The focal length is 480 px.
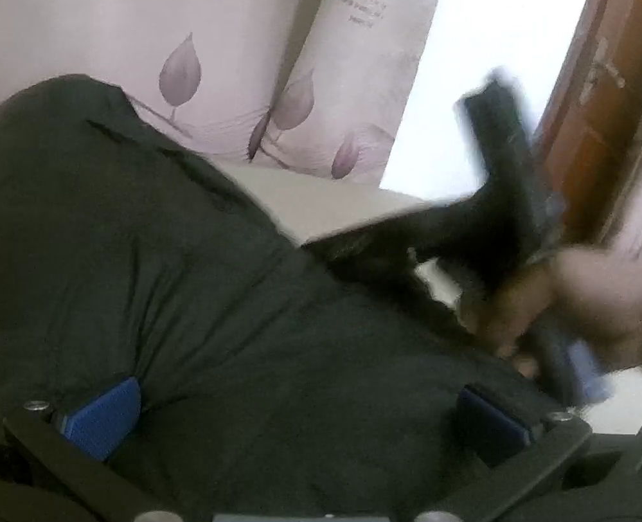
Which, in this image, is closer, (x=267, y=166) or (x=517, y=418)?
(x=517, y=418)

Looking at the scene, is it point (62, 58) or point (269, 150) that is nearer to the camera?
point (62, 58)

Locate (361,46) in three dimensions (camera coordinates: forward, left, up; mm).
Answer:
(617, -58, 297)

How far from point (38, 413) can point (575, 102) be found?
1205mm

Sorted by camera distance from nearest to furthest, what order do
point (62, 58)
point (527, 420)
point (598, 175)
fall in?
point (527, 420) → point (62, 58) → point (598, 175)

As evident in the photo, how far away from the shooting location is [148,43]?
50.4 centimetres

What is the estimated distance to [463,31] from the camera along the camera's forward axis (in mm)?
746

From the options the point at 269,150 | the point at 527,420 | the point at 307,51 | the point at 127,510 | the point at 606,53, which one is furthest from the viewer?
the point at 606,53

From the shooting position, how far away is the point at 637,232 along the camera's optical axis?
3.972ft

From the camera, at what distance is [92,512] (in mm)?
60

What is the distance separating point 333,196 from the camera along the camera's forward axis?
68.4 centimetres

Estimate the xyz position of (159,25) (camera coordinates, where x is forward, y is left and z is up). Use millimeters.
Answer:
(497, 189, 281)

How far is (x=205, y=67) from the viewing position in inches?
22.22

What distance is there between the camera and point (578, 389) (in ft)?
0.783

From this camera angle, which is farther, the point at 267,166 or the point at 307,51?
the point at 267,166

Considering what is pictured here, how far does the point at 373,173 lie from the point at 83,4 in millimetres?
540

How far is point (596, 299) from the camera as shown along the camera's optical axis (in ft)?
0.756

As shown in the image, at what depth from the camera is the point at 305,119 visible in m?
0.653

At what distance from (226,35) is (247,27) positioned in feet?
0.097

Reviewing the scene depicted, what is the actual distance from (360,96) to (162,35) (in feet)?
1.006

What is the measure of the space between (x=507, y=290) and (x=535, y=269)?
0.065ft

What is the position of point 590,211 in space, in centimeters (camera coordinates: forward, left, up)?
(127.2, -80.8, 15.1)

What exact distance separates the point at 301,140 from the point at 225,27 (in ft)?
0.651
